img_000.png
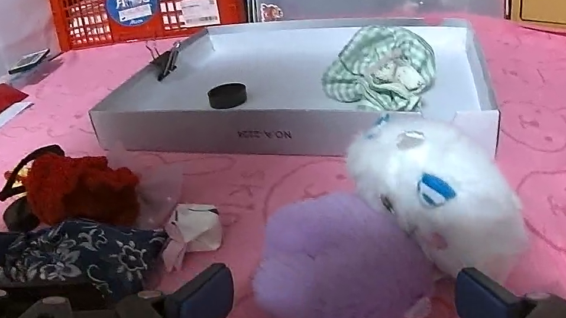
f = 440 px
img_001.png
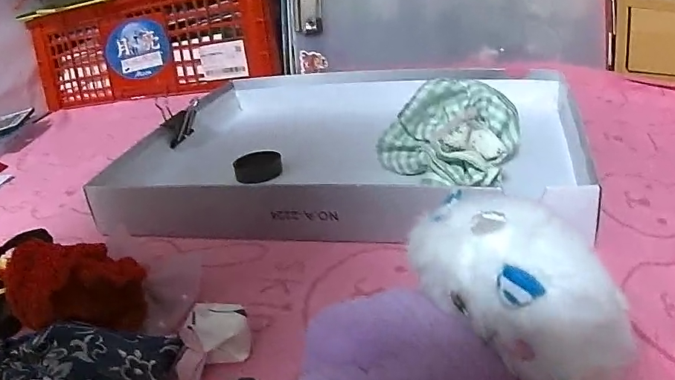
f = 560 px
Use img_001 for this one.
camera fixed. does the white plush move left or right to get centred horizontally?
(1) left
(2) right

1

